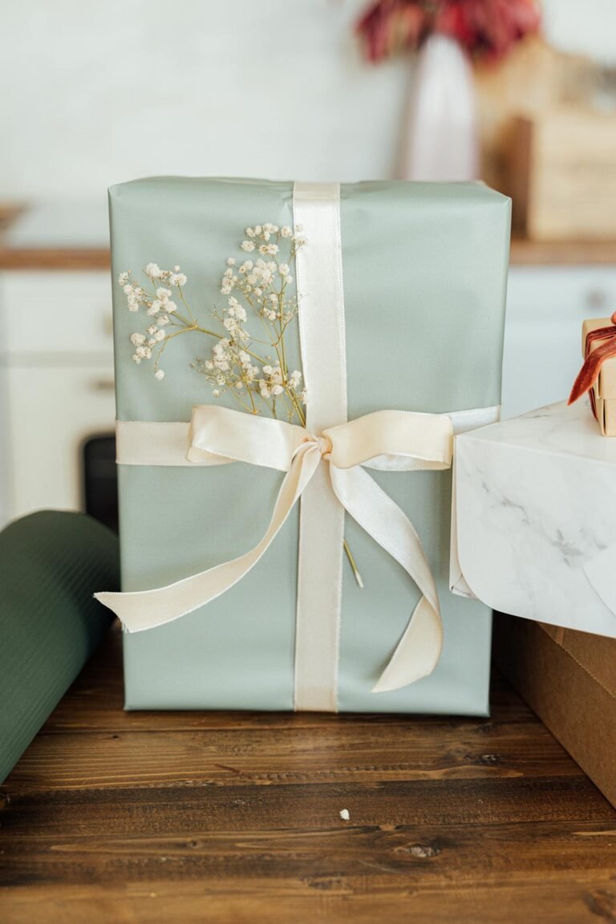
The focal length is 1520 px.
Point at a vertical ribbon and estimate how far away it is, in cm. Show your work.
Location: (318, 419)
Edges: (322, 183), (322, 711)
Size in the image = 711 - 183 = 528 px
Physical size ≈ 31.4 cm
Depth = focal length · physical size / size in the image = 1520 · 31.4 / 528 = 90.4 cm
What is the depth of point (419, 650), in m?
0.92
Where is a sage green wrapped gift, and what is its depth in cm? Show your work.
Location: (233, 458)
Edges: (289, 706), (315, 184)
Size in the image = √((315 - 289)² + (706 - 184)²) = 523 px
Physical size ≈ 31.0 cm
Depth = focal length · physical size / size in the image = 1520 · 31.0 / 523 = 90.1 cm
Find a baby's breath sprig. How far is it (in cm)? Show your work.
Location: (235, 338)
Edges: (176, 266), (362, 585)
Size in the image = √((362 - 176)² + (585 - 266)²) = 369 px
Physical size ≈ 21.6 cm
Depth = focal length · physical size / size in the image = 1520 · 21.6 / 369 = 89.0 cm
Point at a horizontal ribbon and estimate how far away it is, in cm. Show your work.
Location: (301, 467)
Edges: (118, 458), (448, 467)
Size in the image = √((448 - 118)² + (467 - 458)²) = 330 px
Physical size ≈ 19.5 cm
Depth = focal length · physical size / size in the image = 1520 · 19.5 / 330 = 89.8 cm
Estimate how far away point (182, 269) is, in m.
0.89
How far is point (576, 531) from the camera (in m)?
0.81
